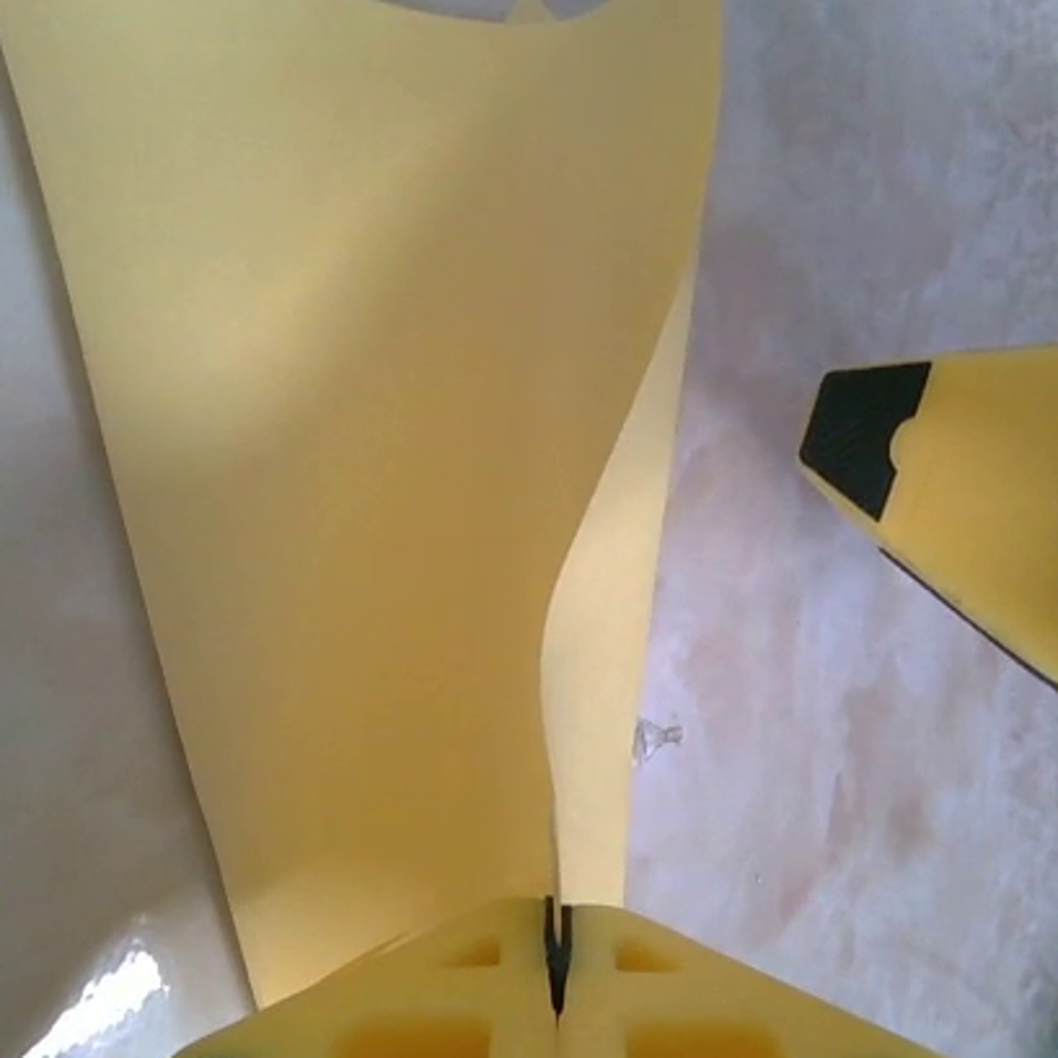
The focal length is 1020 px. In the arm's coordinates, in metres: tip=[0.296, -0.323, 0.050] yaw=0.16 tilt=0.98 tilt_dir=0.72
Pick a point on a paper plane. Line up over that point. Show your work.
Paper plane: at (363, 425)
Where the gripper would land: (339, 894)
Offset right in the image ~ 0.002 m
Offset up in the image ~ 0.052 m
Image right, in the arm's axes = (cos(yaw), sin(yaw)) = (cos(0.16), sin(0.16)) = (0.987, 0.159)
Image up, in the arm's axes = (-sin(yaw), cos(yaw)) = (-0.159, 0.987)
Move = offset right * image right + offset up * image up = 0.002 * (0.987, 0.159) + 0.052 * (-0.159, 0.987) = (-0.006, 0.052) m
New position = tip + move = (0.296, -0.323) + (-0.006, 0.052) = (0.290, -0.271) m
Length of the move = sqrt((-0.006)**2 + 0.052**2) = 0.052 m
Already lined up (within 0.02 m)? 0.052 >= 0.02, so no
